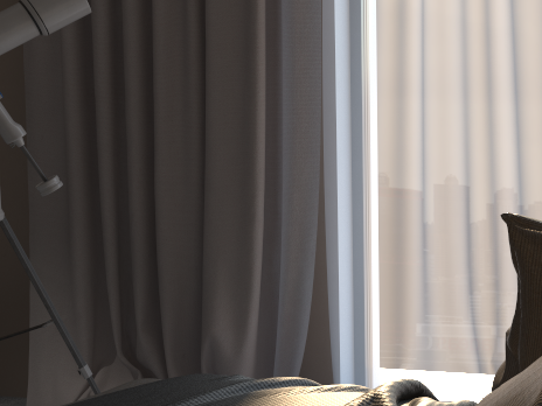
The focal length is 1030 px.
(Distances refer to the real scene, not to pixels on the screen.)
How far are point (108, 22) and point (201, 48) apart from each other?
0.32 meters

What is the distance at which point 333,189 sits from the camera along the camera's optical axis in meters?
3.34

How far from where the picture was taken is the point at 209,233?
10.8 ft

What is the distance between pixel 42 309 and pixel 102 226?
0.37 metres

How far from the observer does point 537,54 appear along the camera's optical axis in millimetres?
2986

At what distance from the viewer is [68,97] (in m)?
3.53

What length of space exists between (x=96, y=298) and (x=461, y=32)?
150cm

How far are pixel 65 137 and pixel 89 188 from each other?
0.59ft

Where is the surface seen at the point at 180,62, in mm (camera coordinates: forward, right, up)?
(3399, -273, 442)

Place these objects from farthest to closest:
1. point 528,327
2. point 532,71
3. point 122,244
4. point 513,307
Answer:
point 122,244, point 513,307, point 532,71, point 528,327

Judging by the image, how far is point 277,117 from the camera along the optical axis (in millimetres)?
3358

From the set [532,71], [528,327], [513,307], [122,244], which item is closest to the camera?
[528,327]

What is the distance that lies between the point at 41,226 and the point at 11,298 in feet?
1.27

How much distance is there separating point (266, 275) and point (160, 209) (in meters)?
0.39

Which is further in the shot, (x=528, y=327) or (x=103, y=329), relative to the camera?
(x=103, y=329)

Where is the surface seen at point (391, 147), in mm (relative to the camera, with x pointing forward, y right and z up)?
(3216, 373, 174)

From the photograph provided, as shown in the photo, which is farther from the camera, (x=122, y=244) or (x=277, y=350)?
(x=122, y=244)

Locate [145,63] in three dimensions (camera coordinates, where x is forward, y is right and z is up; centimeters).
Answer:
(345, -38, 44)

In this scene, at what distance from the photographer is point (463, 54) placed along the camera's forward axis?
10.2 ft

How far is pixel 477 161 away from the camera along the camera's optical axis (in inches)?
121

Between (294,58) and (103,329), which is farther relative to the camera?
(103,329)

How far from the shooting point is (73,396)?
3516mm

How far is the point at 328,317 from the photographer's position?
3.45 m
